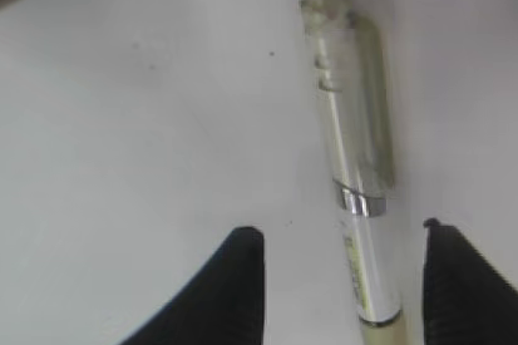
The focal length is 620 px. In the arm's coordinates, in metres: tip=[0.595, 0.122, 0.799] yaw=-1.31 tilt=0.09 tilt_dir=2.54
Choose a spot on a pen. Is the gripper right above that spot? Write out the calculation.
Pen: at (345, 44)
Spot straight below the gripper: (351, 196)
Offset right in the picture ≈ -0.002 m
Offset up in the picture ≈ 0.037 m
Picture right, in the arm's axes = (cos(yaw), sin(yaw)) = (cos(-1.31), sin(-1.31)) = (0.258, -0.966)
Picture up, in the arm's axes = (-sin(yaw), cos(yaw)) = (0.966, 0.258)
Move = offset right · picture right + offset up · picture up = -0.002 · (0.258, -0.966) + 0.037 · (0.966, 0.258) = (0.035, 0.011) m
Goal = tip + move = (0.595, 0.122) + (0.035, 0.011) = (0.630, 0.133) m
Distance to move = √(0.035² + 0.011²) = 0.037 m
Lined up (within 0.02 m)? 0.037 ≥ 0.02, so no
